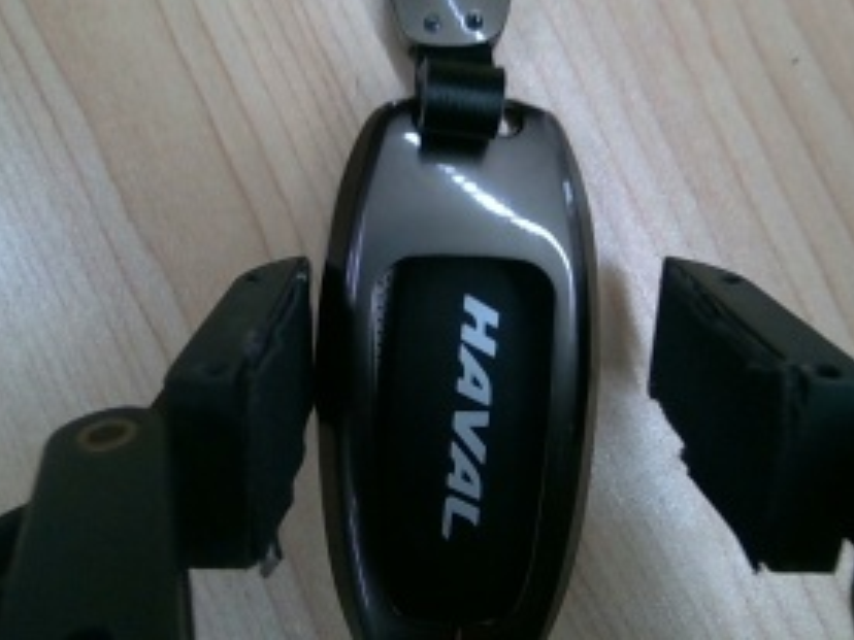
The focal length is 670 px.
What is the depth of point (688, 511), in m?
0.115
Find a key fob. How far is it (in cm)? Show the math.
Location: (456, 313)
Edge pixels: (317, 369), (592, 369)
Apparent size = 592 - 317 = 275 px
Actual size ~ 3.7 cm
Distance = focal length * actual size / apparent size = 670 * 3.7 / 275 = 9.0 cm
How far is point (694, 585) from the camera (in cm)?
11.5
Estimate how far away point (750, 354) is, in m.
0.072
